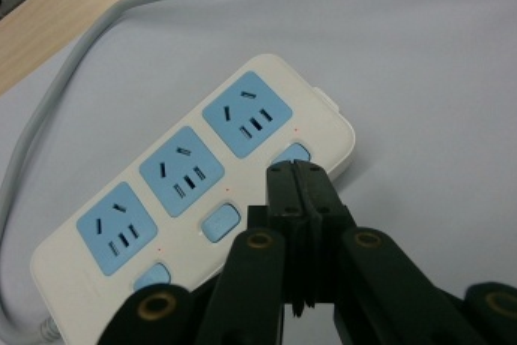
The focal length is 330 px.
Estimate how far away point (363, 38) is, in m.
0.189
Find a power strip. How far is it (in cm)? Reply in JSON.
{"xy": [150, 234], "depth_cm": 15.3}
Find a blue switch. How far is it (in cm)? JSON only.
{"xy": [224, 221], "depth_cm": 14.8}
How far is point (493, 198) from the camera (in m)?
0.154
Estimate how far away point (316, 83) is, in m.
0.188
